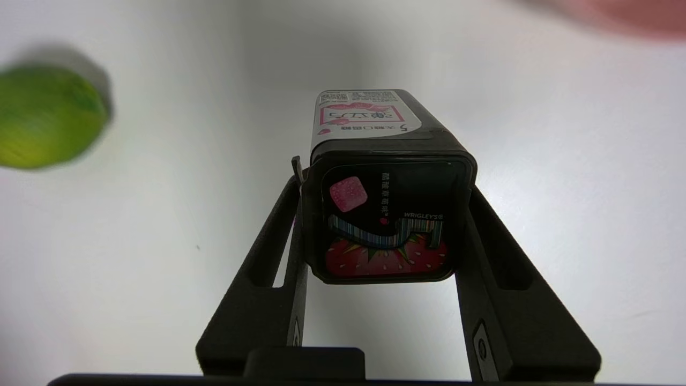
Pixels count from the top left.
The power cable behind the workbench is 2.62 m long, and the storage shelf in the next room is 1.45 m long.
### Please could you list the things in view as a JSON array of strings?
["black gripper jaws", "small dark printed container", "blurry green object", "blurry pink object", "white surface"]

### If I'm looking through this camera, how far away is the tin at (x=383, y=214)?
That's 10.1 centimeters.

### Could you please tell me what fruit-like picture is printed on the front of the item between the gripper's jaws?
A red strawberry

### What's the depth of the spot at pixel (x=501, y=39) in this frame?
Its depth is about 21.7 centimeters.

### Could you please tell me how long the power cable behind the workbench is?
The power cable behind the workbench is 2.62 m long.

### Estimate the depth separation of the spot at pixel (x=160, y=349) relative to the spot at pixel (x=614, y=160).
Approximately 8.1 centimeters.

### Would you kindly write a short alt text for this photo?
A black robotic gripper holds a small dark container with colourful printing above a white surface.

